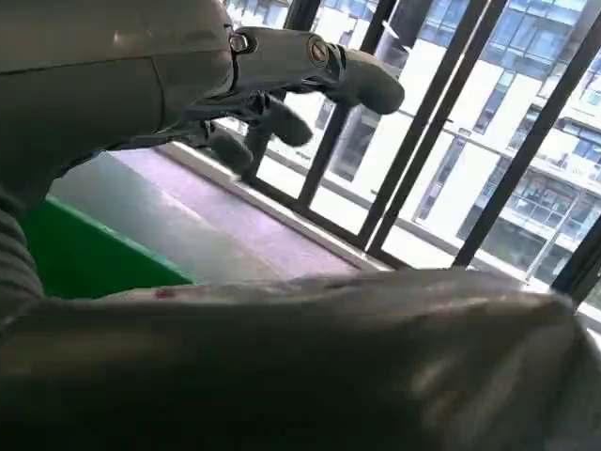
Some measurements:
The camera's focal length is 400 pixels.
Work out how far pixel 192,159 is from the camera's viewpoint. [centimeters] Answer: 338.8
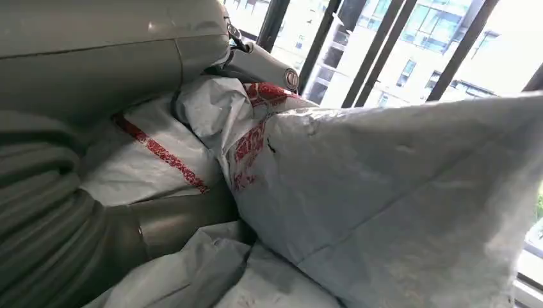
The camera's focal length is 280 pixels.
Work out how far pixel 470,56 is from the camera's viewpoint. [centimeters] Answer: 247.5
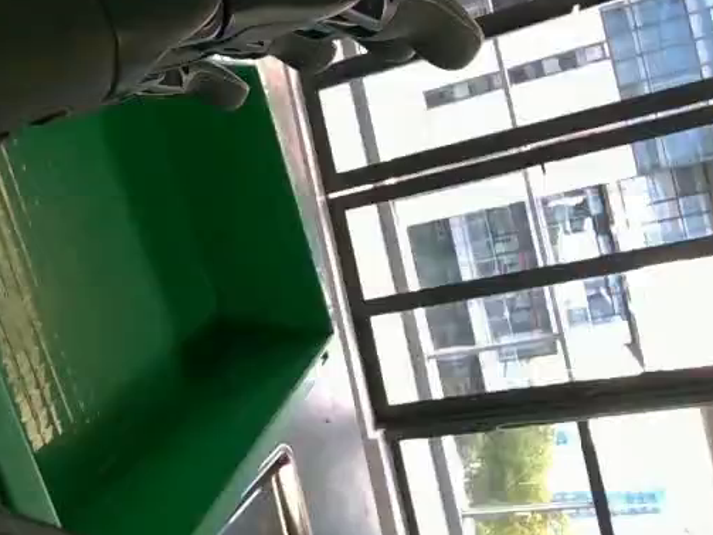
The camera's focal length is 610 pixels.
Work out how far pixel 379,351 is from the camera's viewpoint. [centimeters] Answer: 341.8
